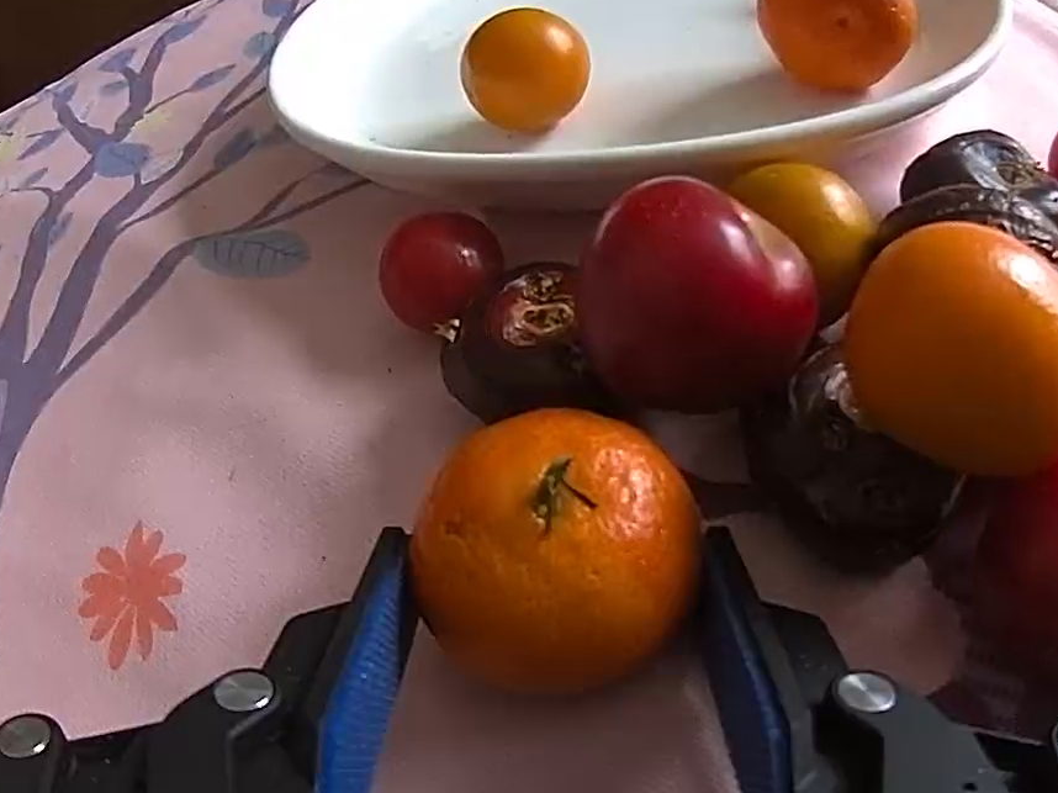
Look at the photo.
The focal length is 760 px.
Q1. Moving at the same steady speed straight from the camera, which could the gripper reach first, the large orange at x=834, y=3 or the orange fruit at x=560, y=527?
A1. the orange fruit

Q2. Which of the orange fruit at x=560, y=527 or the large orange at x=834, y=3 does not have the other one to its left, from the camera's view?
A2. the orange fruit

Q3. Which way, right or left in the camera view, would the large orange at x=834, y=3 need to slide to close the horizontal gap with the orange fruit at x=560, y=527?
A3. left

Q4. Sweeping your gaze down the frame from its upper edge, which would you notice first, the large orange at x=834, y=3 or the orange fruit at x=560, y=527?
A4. the large orange

